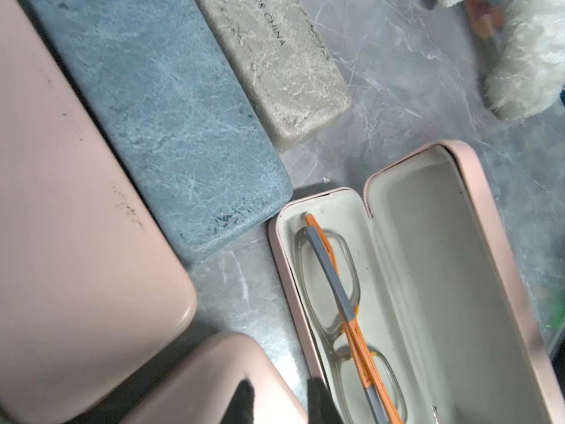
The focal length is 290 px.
Question: Report the depth value at point x=156, y=129. Say it as you would aloud.
Answer: Five inches

Question: does point x=193, y=55 sit further than 10 inches away from the lens
Answer: Nope

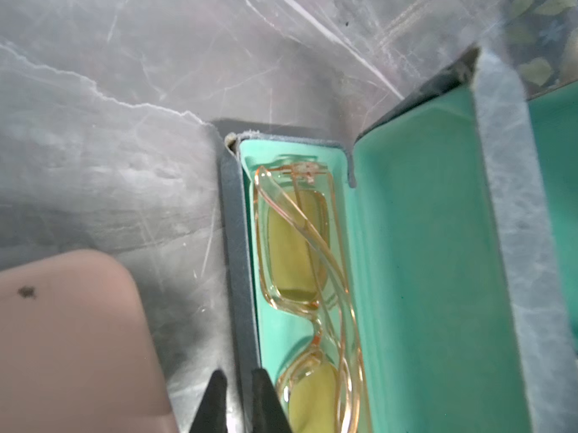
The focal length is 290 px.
Question: Report the depth value at point x=352, y=106. Say it as you would aloud.
Answer: Seven inches

Question: does point x=73, y=207 sit further than 7 inches away from the lens
Answer: Nope

